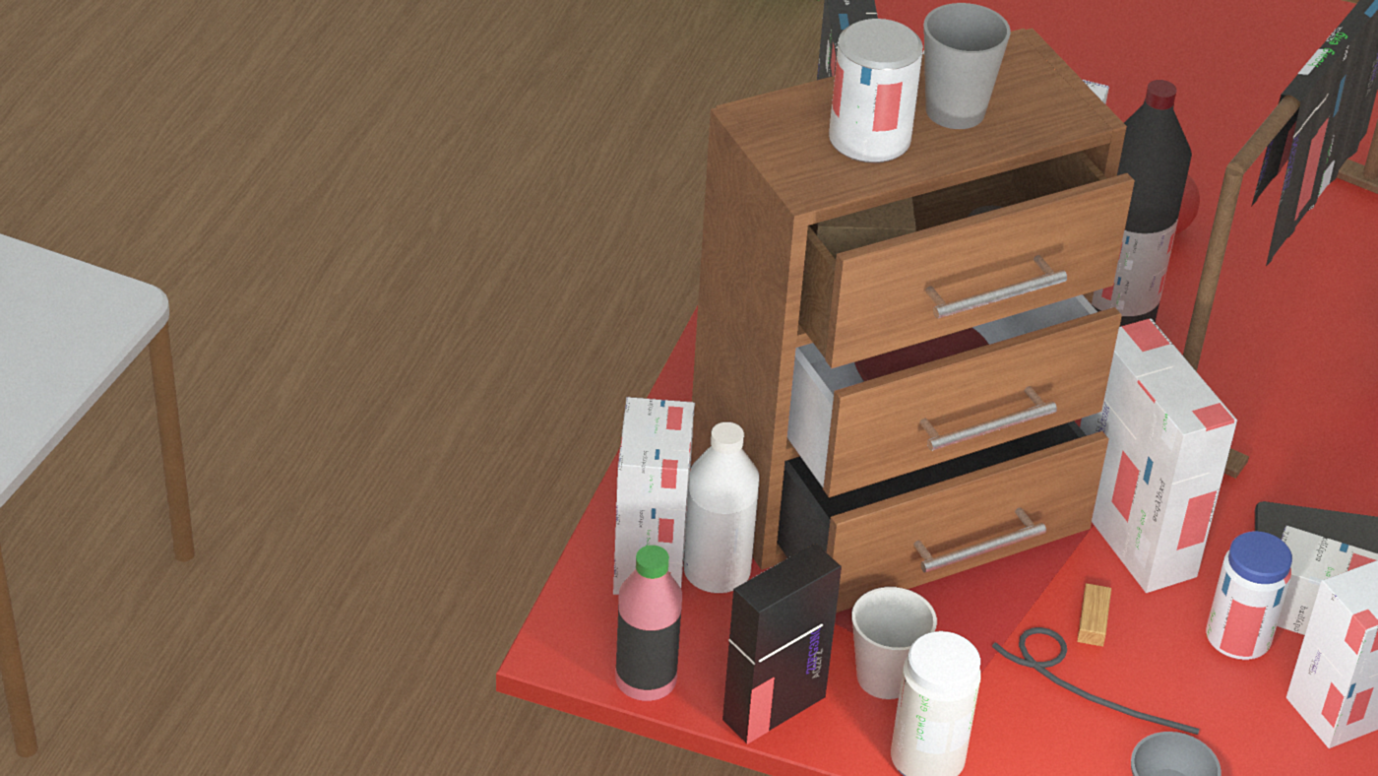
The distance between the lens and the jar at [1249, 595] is 2.50 m.
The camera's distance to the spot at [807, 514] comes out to 2.54 m.
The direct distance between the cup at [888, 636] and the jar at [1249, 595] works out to 0.34 m.
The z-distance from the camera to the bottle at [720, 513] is 2.52 m.
